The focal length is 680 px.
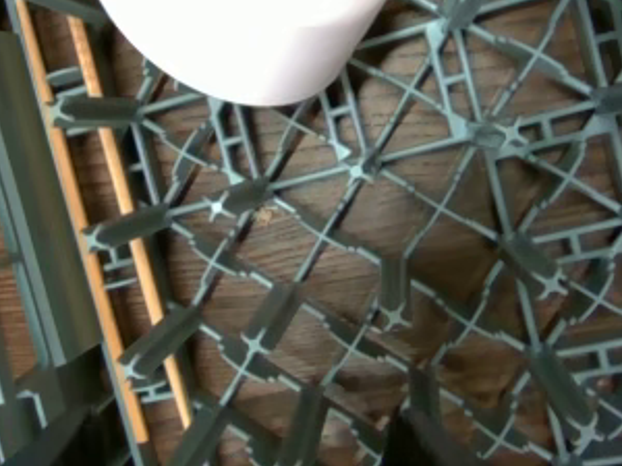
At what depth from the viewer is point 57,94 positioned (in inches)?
12.85

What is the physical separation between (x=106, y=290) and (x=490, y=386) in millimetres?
192

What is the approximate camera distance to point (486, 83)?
0.308 metres

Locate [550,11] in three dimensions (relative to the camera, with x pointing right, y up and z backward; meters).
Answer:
(0.103, 0.097, -0.299)

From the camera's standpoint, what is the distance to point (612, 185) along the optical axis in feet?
1.021

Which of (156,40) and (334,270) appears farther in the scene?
(334,270)

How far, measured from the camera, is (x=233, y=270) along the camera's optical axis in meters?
0.329

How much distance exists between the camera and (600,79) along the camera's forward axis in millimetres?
294

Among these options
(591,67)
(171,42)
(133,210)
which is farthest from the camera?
(133,210)

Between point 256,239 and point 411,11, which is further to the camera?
point 256,239

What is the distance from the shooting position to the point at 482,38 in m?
0.304

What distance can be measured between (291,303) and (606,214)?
0.148 metres

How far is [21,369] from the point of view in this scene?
0.309 metres

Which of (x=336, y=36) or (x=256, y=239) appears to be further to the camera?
(x=256, y=239)

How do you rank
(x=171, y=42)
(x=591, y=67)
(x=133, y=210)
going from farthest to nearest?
(x=133, y=210) → (x=591, y=67) → (x=171, y=42)

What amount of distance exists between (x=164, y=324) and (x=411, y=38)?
0.172 metres

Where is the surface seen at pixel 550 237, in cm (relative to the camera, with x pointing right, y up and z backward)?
(10.5, -0.1, -31.1)

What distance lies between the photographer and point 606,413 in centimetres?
32.2

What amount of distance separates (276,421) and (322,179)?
128 mm

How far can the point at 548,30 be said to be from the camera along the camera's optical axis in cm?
29.6

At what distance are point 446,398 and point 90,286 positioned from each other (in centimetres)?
18.3

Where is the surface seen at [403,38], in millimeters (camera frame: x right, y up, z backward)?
(41, 89, -307)

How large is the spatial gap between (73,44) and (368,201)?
0.171 metres
